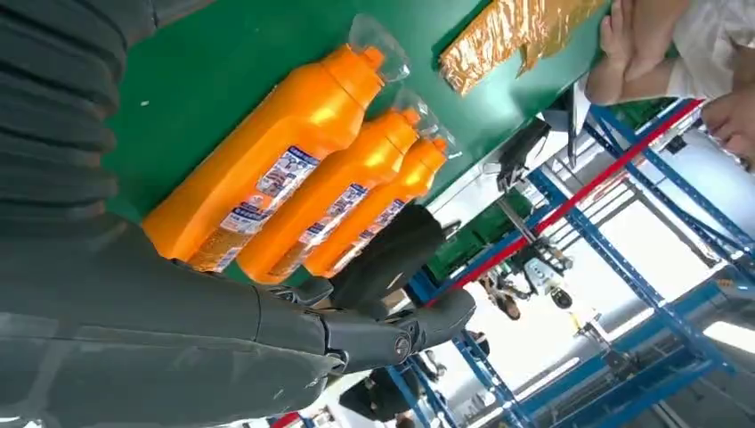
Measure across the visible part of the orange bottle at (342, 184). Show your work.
Actual size ≈ 28.6 cm
Endpoints: (246, 274), (426, 106)
Size in the image = sqrt((426 - 246)^2 + (274 - 106)^2) = 246 px
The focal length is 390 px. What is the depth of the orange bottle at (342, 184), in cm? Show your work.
Distance = focal length * actual size / size in the image = 390 * 28.6 / 246 = 45.3 cm
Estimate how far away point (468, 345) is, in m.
2.94
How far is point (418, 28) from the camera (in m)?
0.38
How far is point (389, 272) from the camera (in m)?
0.75
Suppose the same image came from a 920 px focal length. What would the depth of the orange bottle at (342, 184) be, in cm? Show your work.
Distance = focal length * actual size / size in the image = 920 * 28.6 / 246 = 107.0 cm
